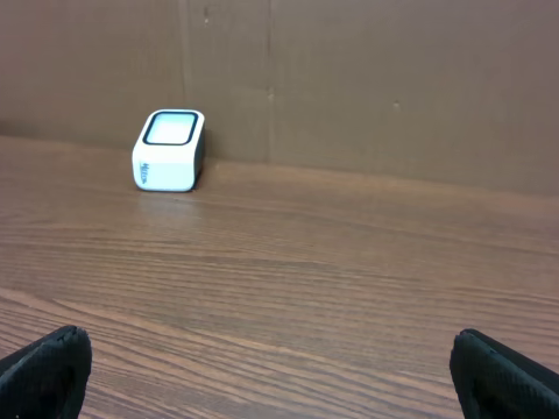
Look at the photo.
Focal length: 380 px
- front-most of pixel <376, 23>, pixel <77, 304>: pixel <77, 304>
- front-most of pixel <33, 199>, pixel <127, 309>: pixel <127, 309>
- front-most of pixel <373, 206>, pixel <7, 156>: pixel <373, 206>
- sensor-to-pixel <212, 55> distance (millimeters): 587
